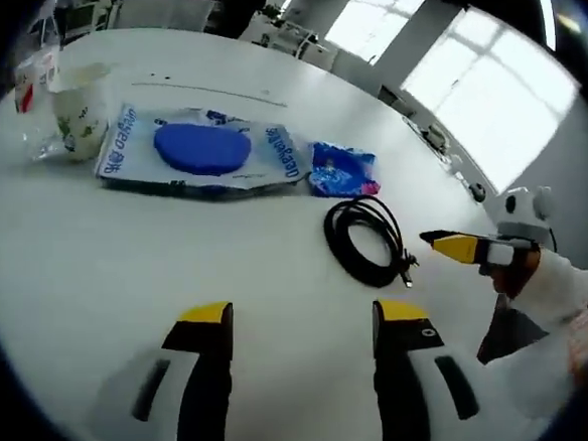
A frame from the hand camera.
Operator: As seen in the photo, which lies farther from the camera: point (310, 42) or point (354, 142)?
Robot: point (310, 42)
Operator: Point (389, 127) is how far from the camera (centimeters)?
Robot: about 68.2 centimetres
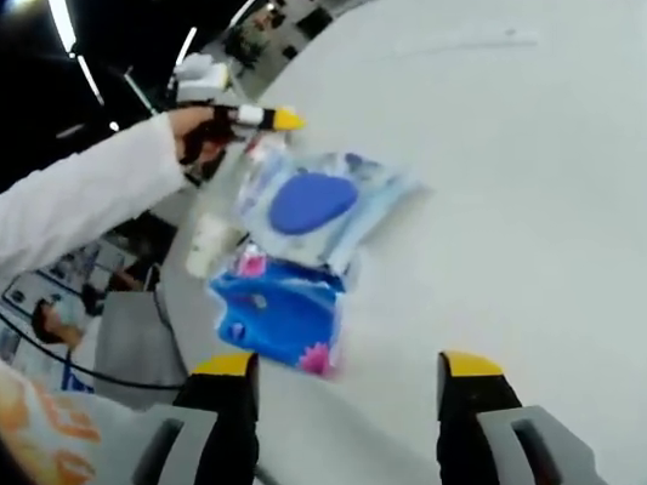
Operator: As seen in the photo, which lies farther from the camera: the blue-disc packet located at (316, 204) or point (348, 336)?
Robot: the blue-disc packet located at (316, 204)
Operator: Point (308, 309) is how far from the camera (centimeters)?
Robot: about 18.6 centimetres
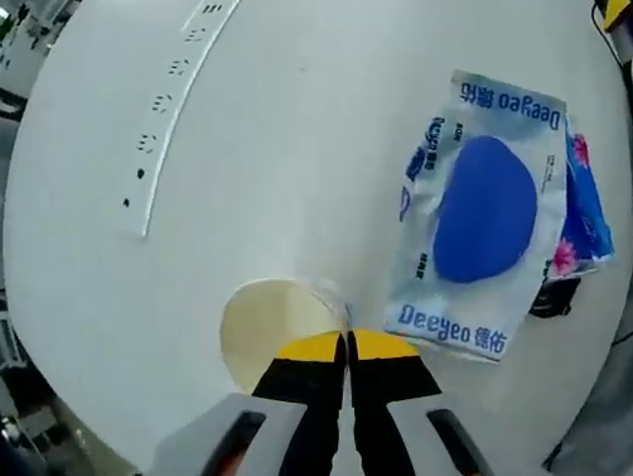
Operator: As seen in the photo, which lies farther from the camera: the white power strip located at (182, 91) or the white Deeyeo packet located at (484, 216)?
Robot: the white power strip
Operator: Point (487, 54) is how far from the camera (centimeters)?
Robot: about 17.1 centimetres
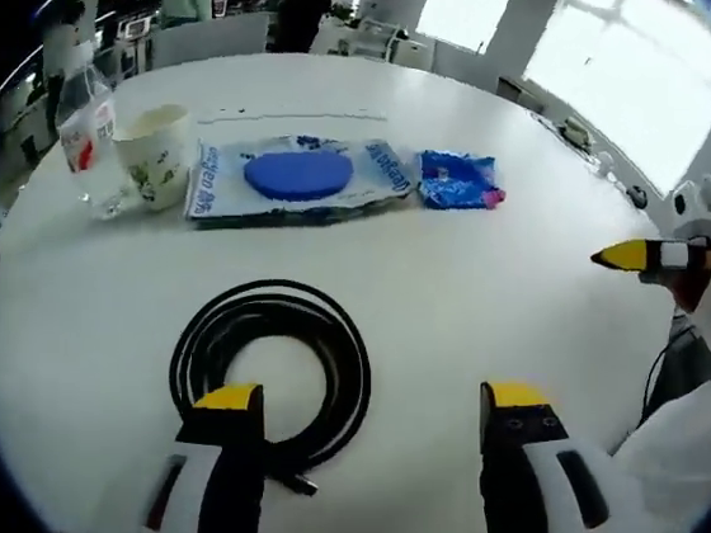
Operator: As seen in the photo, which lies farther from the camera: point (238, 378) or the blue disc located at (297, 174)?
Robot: the blue disc located at (297, 174)
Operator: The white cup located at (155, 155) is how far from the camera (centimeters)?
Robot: about 15.3 centimetres
